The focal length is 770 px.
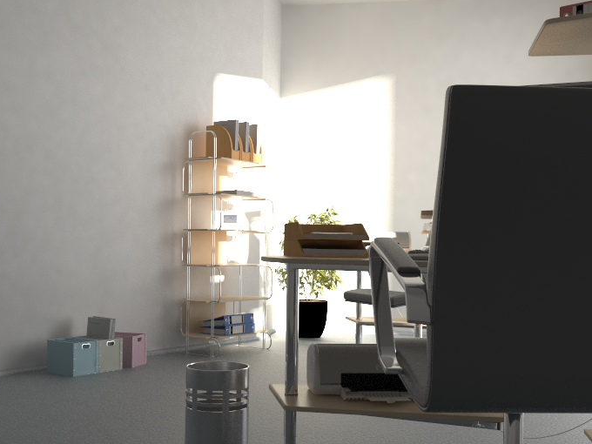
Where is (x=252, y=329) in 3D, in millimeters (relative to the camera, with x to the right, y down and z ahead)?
(-322, 787, 5616)

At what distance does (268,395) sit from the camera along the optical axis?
393 centimetres

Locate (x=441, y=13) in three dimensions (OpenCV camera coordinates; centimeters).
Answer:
(129, -185, 696)

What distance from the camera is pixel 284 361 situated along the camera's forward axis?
5.12 meters

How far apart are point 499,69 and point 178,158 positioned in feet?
10.0

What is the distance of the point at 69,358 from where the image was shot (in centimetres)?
441

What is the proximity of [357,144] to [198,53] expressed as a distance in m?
1.89

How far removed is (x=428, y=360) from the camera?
4.69 ft

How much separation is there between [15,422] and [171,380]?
3.99 ft

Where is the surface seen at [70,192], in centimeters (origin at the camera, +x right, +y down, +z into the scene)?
(-141, -18, 480)

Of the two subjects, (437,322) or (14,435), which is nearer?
(437,322)

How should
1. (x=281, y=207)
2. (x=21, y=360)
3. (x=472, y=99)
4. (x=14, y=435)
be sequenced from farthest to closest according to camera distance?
(x=281, y=207) > (x=21, y=360) > (x=14, y=435) > (x=472, y=99)

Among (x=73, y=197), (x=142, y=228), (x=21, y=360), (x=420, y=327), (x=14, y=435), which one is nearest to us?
(x=14, y=435)

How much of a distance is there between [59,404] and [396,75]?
4.51 metres

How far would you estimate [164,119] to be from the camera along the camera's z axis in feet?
17.9

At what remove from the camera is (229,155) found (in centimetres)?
550

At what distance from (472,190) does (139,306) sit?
4.18m

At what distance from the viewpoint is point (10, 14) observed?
448 centimetres

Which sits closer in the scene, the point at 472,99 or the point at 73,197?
the point at 472,99

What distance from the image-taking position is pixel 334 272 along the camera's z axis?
23.1 feet

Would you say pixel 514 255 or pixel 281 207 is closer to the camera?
pixel 514 255

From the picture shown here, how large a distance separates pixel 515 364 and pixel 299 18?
20.2 ft

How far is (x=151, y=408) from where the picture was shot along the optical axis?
356 centimetres
